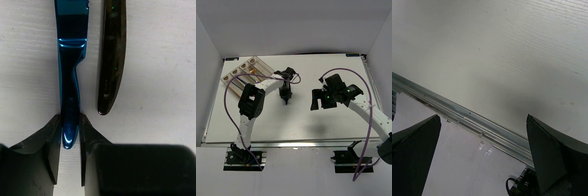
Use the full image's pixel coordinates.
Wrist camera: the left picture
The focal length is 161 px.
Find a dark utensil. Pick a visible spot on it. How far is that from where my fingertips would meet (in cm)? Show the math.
Where the fingertips would meet: at (70, 117), depth ≈ 14.9 cm
Dark utensil: at (112, 61), depth ≈ 11.2 cm
Ahead = object depth − fingertip depth = 11.2 − 14.9 = -3.7 cm
Right of the fingertips ≈ 3.0 cm
Down from the fingertips ≈ -4.3 cm
Total distance = √(ahead² + right² + down²) = √((-3.7)² + 3.0² + (-4.3)²) = 6.4 cm
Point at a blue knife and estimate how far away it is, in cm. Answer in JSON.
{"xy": [71, 73], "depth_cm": 11.7}
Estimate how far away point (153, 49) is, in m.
0.11
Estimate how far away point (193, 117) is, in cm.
15.3
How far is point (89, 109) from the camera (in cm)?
14.4
